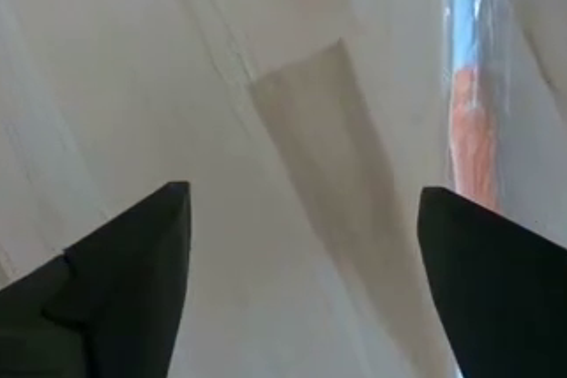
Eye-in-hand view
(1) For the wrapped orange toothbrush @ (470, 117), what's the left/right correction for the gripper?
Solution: right 5.3 cm
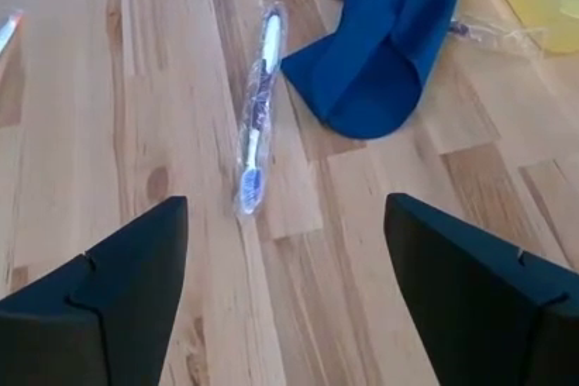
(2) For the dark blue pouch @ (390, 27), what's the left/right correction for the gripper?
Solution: right 9.3 cm
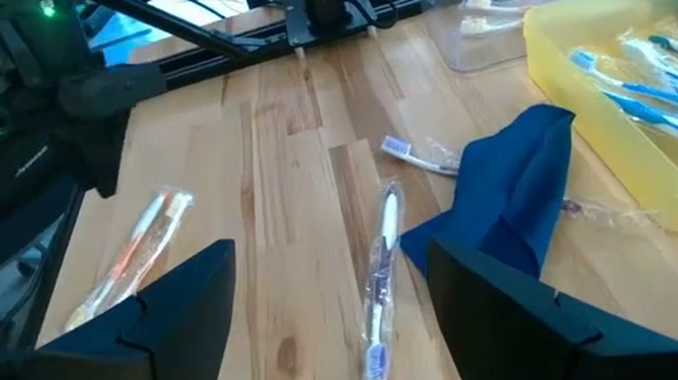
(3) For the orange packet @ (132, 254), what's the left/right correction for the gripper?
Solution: left 18.6 cm
